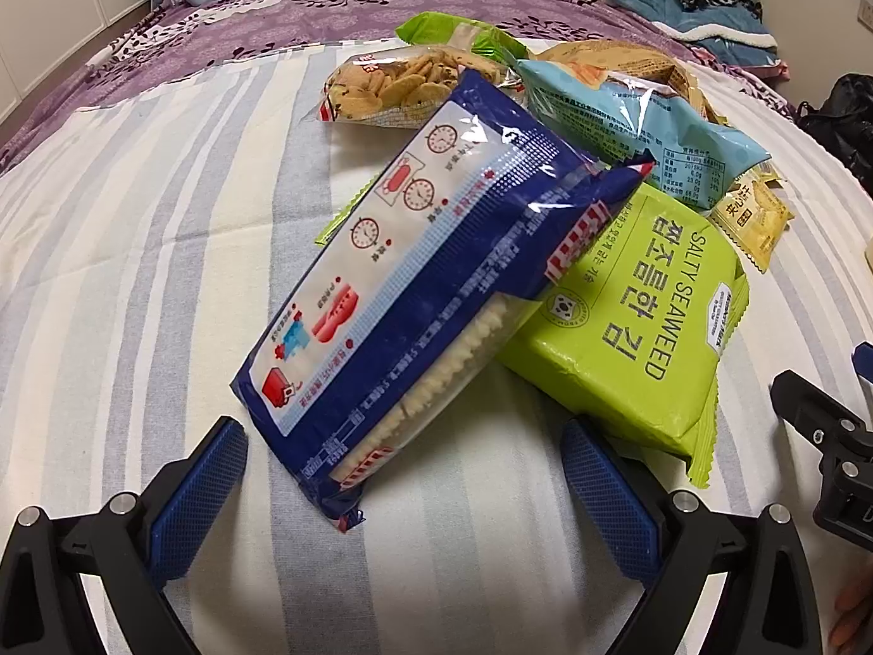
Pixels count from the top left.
the striped sheet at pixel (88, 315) depth from viewpoint ... 139 millimeters
the dark blue cracker pack depth from viewpoint ... 82 millimeters
the light blue bag at pixel (630, 115) depth from viewpoint ... 106 millimeters
the small green bag at pixel (627, 341) depth from viewpoint ... 83 millimeters
the dark blue cracker pack - width ... 47 millimeters
distance the striped sheet at pixel (88, 315) to the light blue bag at pixel (630, 115) ... 238 millimeters
